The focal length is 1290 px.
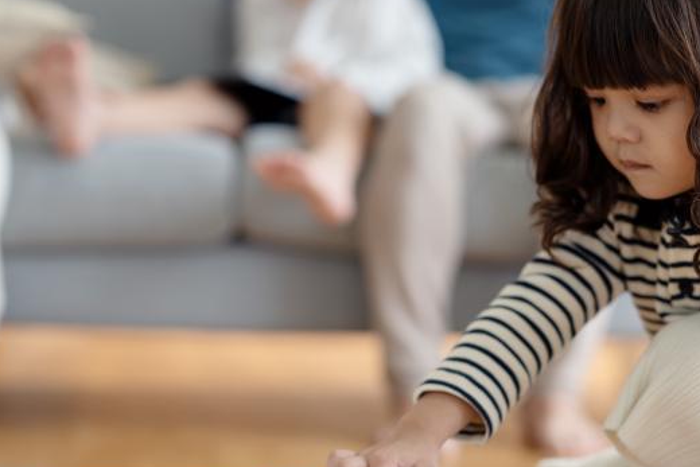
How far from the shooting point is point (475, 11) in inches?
78.0

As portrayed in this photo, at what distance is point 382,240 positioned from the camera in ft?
5.21

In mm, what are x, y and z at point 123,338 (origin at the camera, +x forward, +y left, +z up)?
(3275, 577, -267)

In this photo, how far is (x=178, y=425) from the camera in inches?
68.5

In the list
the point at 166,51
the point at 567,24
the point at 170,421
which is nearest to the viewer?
the point at 567,24

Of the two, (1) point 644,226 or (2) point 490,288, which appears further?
(2) point 490,288

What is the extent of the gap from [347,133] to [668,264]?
80 cm

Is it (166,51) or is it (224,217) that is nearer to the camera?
(224,217)

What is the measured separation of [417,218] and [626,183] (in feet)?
2.32

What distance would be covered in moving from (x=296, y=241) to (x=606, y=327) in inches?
17.0

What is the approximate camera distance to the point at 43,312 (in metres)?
1.66

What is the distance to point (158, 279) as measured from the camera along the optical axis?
5.49 feet

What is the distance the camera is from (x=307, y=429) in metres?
1.74

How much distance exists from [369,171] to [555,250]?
2.46 ft

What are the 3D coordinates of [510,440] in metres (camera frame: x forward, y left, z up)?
(1.66, -0.21, -0.27)

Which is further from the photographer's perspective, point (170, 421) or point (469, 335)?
point (170, 421)

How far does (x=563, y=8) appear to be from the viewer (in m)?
0.82

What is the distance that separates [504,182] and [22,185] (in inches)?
23.8

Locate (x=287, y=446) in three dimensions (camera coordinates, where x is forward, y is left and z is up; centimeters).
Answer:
(157, 8, -26)

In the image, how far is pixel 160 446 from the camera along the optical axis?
155 centimetres

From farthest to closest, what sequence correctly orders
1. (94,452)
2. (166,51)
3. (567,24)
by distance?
(166,51)
(94,452)
(567,24)

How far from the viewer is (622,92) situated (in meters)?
0.78

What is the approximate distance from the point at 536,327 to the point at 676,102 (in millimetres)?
187
